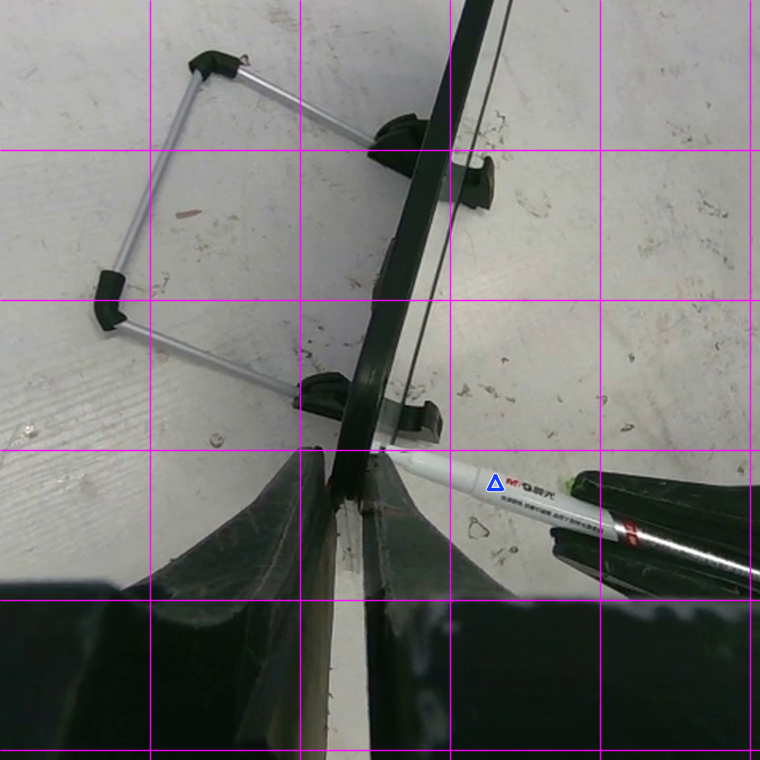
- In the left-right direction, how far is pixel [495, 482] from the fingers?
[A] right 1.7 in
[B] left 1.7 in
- [A] right 1.7 in
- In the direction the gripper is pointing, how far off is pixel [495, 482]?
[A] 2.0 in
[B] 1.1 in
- [B] 1.1 in
